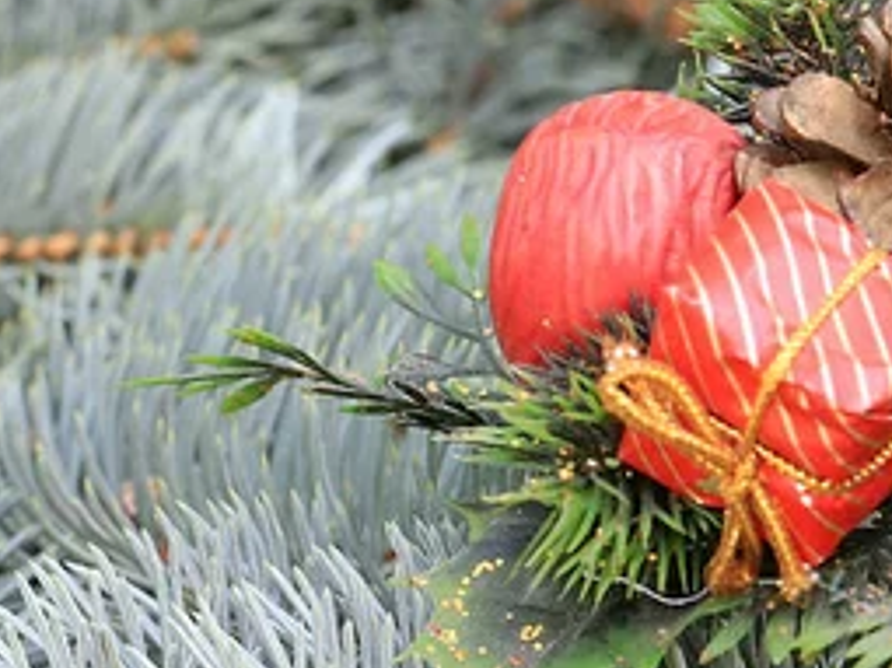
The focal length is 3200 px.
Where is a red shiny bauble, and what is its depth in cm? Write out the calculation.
Position in the image: (603, 215)
Edge pixels: (498, 334), (701, 106)
Size in the image = sqrt((701 - 498)^2 + (334 - 106)^2) = 305 px
Actual size: about 2.8 cm
Depth = focal length * actual size / size in the image = 3200 * 2.8 / 305 = 29.4 cm
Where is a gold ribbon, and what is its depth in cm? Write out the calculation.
Position in the image: (743, 445)
Edge pixels: (631, 344), (792, 599)
Size in the image = sqrt((792 - 631)^2 + (599 - 344)^2) = 302 px
Actual size: about 2.6 cm
Depth = focal length * actual size / size in the image = 3200 * 2.6 / 302 = 27.5 cm
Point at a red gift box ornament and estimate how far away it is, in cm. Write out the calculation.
Position in the image: (788, 382)
Edge pixels: (708, 585), (848, 222)
Size in the image = sqrt((848 - 708)^2 + (585 - 222)^2) = 389 px
Actual size: about 3.4 cm
Depth = focal length * actual size / size in the image = 3200 * 3.4 / 389 = 28.0 cm
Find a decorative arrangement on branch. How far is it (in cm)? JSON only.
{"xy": [827, 313], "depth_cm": 27.8}
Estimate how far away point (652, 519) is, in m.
0.286
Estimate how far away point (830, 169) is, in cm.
28.9
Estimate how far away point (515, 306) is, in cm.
29.4
